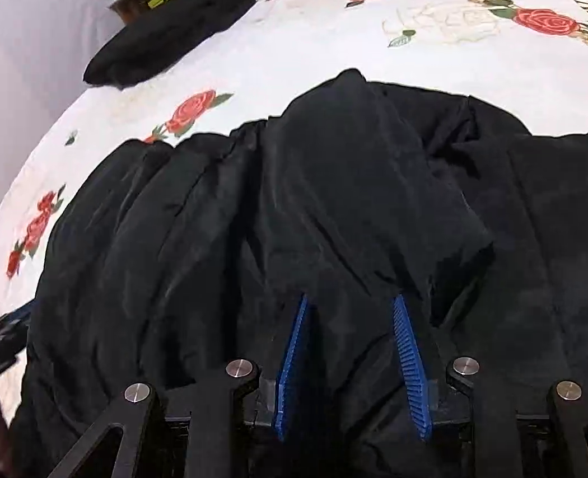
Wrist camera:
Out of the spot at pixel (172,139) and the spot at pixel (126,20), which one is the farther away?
The spot at pixel (126,20)
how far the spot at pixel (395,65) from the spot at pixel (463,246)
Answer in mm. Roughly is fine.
319 millimetres
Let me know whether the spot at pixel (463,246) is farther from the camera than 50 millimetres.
Yes
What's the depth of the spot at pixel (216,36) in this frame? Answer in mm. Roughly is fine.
709 millimetres
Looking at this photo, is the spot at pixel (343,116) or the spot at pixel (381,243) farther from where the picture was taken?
The spot at pixel (343,116)
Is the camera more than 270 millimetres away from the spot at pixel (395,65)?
Yes
